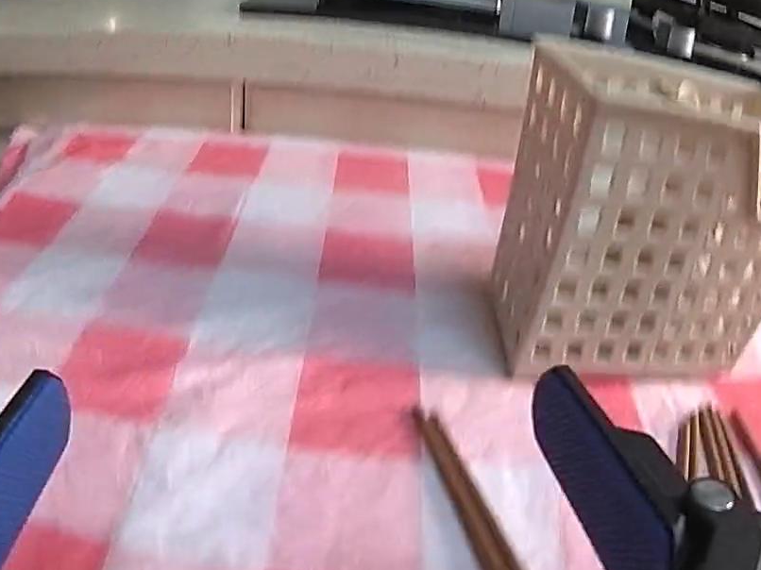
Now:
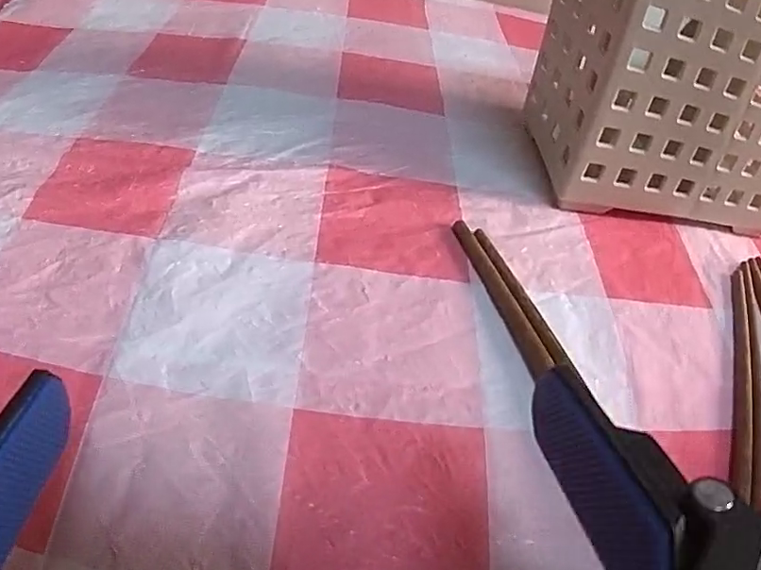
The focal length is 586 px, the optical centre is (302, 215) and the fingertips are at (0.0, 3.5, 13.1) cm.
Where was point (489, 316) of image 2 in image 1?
[435, 492]
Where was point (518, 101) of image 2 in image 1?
[486, 270]
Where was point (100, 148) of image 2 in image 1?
[106, 335]
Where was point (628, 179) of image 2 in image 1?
[575, 354]
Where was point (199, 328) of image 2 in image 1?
[189, 505]
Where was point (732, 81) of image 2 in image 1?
[671, 259]
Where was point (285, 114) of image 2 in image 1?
[270, 301]
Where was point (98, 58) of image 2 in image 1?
[104, 238]
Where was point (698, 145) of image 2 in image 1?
[641, 318]
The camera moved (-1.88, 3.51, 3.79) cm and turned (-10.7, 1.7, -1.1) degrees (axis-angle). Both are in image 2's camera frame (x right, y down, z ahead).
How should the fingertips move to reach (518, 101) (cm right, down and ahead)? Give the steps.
In image 1: (486, 270)
Lens distortion: too large to triangulate
Estimated depth ≈ 30.7 cm
Right of the camera ≈ 12.1 cm
Down from the camera ≈ -6.4 cm
From the fingertips = (right, down, depth) - fingertips = (12.1, -6.4, 30.7) - (0.0, 3.5, 13.1) = (12.1, -9.9, 17.6) cm
Between the fingers? no
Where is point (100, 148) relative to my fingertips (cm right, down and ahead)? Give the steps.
In image 1: (106, 335)
Lens distortion: too large to triangulate
Estimated depth ≈ 24.1 cm
Right of the camera ≈ -8.7 cm
Down from the camera ≈ -2.9 cm
From the fingertips = (right, down, depth) - fingertips = (-8.7, -2.9, 24.1) - (0.0, 3.5, 13.1) = (-8.7, -6.4, 11.0) cm
Between the fingers? no
